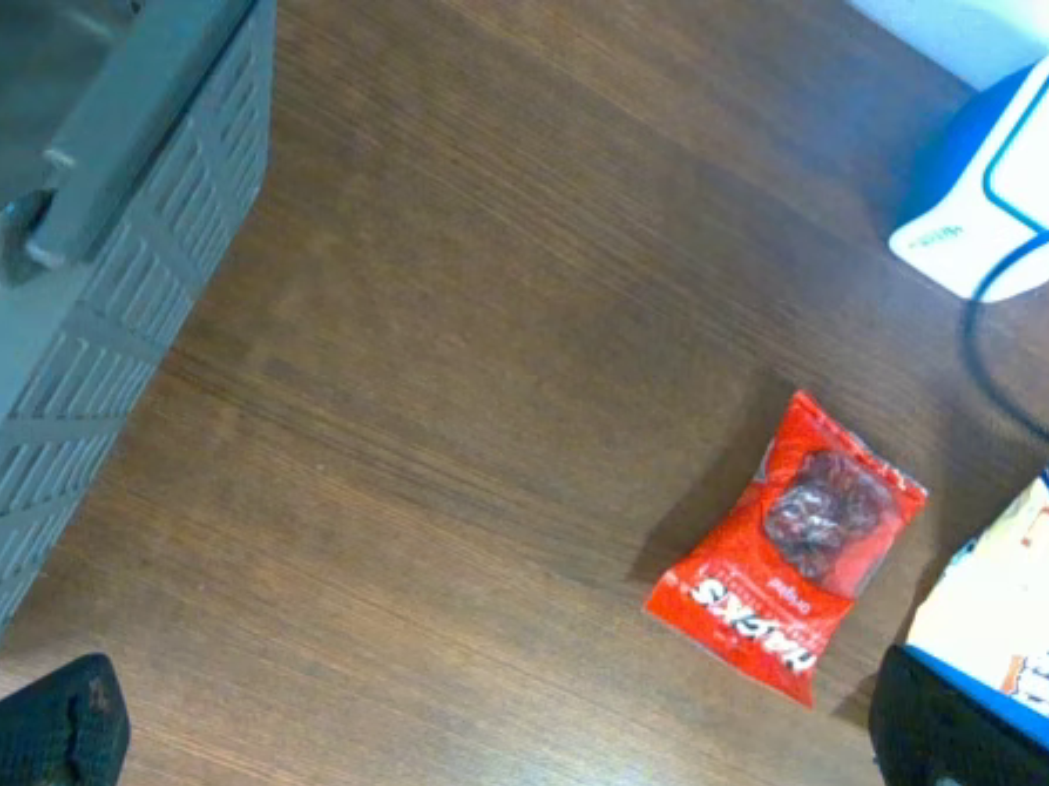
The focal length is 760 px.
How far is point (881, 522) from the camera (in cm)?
46.6
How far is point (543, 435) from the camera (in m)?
0.458
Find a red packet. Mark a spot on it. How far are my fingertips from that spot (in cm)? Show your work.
Where the fingertips would meet: pixel (497, 694), depth ≈ 9.5 cm
Red packet: pixel (766, 585), depth ≈ 44.7 cm
Forward = object depth - fingertip depth = 44.7 - 9.5 = 35.2 cm
Right of the fingertips ≈ 15.4 cm
Down from the fingertips ≈ 6.1 cm
Straight-line distance = √(forward² + right² + down²) = √(35.2² + 15.4² + 6.1²) = 38.9 cm
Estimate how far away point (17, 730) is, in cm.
7.5
